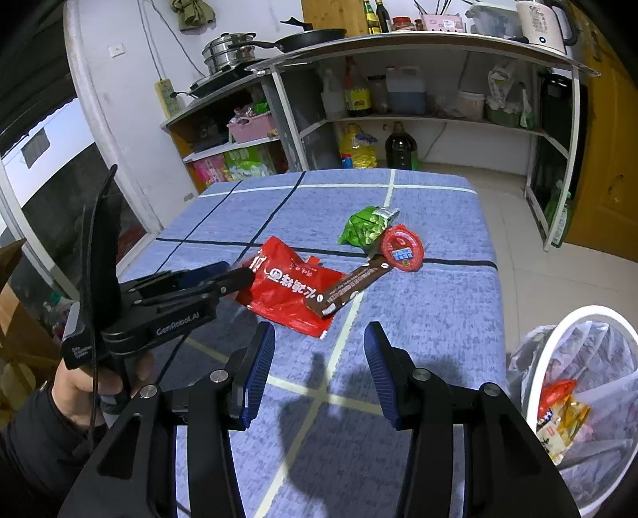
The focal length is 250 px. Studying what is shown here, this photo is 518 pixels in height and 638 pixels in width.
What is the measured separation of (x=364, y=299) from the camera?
225mm

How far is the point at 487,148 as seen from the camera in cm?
86.6

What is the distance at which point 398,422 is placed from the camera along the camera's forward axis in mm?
63

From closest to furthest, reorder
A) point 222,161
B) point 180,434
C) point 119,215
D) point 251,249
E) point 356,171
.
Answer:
1. point 119,215
2. point 180,434
3. point 251,249
4. point 356,171
5. point 222,161

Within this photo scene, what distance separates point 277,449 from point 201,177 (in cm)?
141.2

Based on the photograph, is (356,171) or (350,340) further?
(356,171)

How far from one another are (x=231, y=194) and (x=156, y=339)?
0.415m

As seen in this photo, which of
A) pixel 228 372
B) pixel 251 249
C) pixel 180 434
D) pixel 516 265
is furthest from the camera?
pixel 516 265

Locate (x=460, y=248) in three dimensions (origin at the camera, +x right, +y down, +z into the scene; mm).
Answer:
(155, -21, 233)

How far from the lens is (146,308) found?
0.134 meters

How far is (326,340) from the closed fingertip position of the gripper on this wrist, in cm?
8.0

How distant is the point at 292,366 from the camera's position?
0.637 feet

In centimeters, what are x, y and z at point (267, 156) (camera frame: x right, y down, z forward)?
(-23.0, -51.5, 103.5)

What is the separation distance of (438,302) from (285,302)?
0.464 ft

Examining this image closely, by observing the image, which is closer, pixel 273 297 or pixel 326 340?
pixel 326 340

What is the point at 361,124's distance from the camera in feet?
3.297

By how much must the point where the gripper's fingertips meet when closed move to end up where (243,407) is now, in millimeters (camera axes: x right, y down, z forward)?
(-24, 7, -64)

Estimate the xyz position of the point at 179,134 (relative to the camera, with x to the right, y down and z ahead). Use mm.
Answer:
(-752, -726, 1034)

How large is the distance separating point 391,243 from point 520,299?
26.44 inches

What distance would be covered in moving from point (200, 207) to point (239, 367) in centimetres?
49.2

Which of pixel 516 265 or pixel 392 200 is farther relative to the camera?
pixel 516 265

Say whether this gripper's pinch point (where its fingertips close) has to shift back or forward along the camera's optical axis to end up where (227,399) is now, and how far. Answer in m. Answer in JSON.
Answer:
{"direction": "back", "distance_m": 0.060}

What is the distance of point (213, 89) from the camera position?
0.759 m

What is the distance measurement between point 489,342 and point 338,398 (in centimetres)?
13.1

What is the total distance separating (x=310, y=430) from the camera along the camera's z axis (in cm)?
15.2

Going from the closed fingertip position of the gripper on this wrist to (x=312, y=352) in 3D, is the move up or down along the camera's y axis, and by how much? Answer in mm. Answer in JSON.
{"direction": "down", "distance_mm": 34}

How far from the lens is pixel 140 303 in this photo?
0.141 metres
